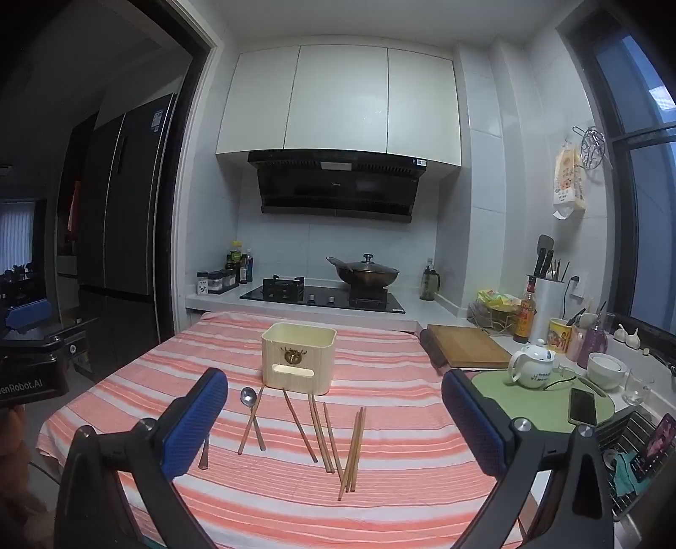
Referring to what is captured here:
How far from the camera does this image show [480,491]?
266mm

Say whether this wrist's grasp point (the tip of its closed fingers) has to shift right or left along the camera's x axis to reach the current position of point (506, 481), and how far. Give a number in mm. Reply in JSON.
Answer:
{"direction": "right", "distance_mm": 45}

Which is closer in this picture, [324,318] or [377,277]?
[324,318]

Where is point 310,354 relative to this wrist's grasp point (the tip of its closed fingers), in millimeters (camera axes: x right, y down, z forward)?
(-50, 95, 408)

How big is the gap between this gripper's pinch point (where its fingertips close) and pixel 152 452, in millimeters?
95

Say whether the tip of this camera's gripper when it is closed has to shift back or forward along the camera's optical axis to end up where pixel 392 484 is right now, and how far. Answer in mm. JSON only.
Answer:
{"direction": "forward", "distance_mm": 179}

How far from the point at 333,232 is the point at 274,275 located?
45.6cm

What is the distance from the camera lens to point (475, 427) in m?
0.075

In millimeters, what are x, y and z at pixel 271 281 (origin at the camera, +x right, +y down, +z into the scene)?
(-313, -53, 1291)

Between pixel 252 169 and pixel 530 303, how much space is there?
5.459 ft

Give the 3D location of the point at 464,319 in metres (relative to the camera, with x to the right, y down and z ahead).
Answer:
(0.583, 0.123, 1.053)

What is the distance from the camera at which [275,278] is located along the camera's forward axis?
1415mm

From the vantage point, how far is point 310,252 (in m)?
1.565

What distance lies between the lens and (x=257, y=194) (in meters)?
1.515

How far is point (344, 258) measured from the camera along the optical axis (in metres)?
1.558

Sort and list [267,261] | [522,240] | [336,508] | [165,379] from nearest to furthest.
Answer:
1. [336,508]
2. [165,379]
3. [522,240]
4. [267,261]

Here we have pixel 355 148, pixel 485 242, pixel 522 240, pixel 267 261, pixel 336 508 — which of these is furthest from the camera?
pixel 267 261

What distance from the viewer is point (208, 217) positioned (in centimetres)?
119.1

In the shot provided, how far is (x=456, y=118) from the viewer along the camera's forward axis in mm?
1001

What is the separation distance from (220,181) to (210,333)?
0.870 m

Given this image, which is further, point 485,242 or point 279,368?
point 485,242

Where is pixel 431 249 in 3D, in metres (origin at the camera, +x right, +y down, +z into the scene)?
(0.600, -0.259, 1.506)

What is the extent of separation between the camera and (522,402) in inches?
15.35

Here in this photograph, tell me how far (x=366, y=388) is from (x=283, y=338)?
24.4cm

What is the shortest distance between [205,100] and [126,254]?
0.851 m

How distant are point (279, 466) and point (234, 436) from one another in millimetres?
109

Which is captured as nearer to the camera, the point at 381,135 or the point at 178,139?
the point at 178,139
